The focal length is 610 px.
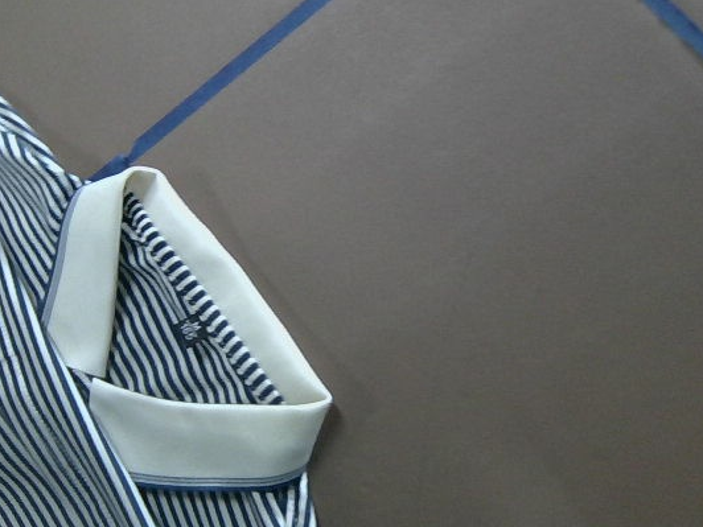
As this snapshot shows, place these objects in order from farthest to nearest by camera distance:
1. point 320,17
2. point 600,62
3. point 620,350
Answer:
point 320,17
point 600,62
point 620,350

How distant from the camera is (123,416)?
1.022 ft

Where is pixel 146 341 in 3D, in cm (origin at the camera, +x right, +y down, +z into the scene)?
(-10.8, 4.1, 32.2)

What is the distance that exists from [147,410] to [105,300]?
0.208 ft

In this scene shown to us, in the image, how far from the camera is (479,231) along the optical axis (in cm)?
30.1

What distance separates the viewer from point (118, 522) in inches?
11.78

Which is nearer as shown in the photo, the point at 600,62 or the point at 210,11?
the point at 600,62

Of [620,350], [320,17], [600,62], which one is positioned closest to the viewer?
[620,350]

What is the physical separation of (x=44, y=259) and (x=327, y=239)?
161 mm

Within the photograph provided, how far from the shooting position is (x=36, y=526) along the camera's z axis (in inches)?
12.39

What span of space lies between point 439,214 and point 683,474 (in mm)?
161

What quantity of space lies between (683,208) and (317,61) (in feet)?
0.652

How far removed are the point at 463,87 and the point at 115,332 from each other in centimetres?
22.4

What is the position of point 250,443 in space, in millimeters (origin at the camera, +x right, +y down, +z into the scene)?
(-48, 86, 292)

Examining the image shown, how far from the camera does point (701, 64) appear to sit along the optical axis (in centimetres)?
29.4

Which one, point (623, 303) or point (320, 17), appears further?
point (320, 17)

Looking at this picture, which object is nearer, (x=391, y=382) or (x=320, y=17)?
(x=391, y=382)

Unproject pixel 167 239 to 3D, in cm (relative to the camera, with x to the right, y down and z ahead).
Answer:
(-9.7, -1.3, 32.3)

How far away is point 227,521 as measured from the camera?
29.6cm

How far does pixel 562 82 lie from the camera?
30.5 cm

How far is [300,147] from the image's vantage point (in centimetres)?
32.6

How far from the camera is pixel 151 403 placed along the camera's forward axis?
30.9 cm

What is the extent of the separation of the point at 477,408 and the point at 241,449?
115mm
